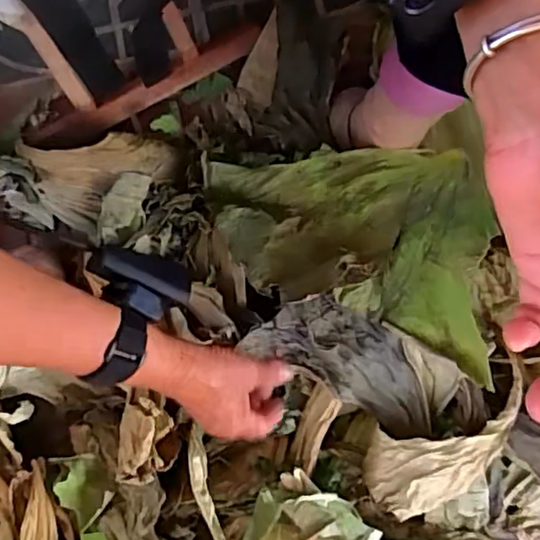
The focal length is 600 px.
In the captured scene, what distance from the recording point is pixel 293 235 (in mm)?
590

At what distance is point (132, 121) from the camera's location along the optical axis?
0.726 meters

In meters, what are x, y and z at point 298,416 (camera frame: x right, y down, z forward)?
(0.027, 0.142, 0.588)

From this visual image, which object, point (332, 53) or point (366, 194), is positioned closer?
point (366, 194)

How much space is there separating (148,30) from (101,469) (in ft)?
1.583

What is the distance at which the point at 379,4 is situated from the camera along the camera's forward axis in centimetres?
73.9

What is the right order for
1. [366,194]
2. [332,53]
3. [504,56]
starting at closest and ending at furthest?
[504,56] → [366,194] → [332,53]

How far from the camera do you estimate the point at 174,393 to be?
0.437 metres

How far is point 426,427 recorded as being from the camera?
581 millimetres

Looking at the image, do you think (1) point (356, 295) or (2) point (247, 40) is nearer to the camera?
(1) point (356, 295)

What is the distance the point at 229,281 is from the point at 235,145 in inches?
7.37

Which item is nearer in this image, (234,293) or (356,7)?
(234,293)

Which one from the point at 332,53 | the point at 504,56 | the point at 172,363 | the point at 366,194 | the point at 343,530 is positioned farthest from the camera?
the point at 332,53

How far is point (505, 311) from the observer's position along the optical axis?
608 mm

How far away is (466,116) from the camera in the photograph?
66.4 centimetres

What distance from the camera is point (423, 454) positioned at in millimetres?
547

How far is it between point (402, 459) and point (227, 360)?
20.8 centimetres

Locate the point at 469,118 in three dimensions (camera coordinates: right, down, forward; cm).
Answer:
(22.4, -17.0, 66.3)

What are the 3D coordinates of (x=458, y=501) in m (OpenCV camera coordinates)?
(0.178, 0.219, 0.573)

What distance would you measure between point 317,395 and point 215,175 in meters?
0.252

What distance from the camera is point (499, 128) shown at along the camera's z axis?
22.8 centimetres

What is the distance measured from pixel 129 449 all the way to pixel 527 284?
15.26 inches

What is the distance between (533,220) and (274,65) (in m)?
0.537
